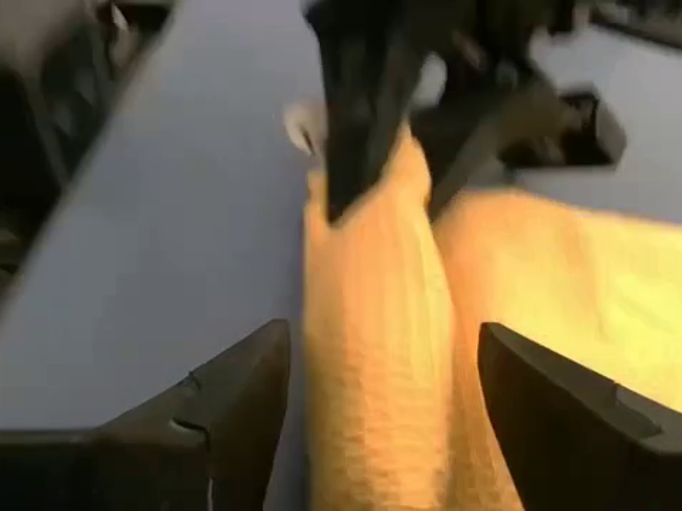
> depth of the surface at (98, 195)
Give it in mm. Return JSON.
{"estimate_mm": 145}
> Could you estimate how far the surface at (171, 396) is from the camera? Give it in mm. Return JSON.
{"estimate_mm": 66}
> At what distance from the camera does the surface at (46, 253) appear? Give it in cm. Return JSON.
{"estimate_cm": 13}
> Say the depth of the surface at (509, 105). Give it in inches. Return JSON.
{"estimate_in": 7}
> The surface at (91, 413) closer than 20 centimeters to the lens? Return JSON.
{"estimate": true}
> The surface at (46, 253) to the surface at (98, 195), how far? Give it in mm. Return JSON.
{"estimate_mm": 27}
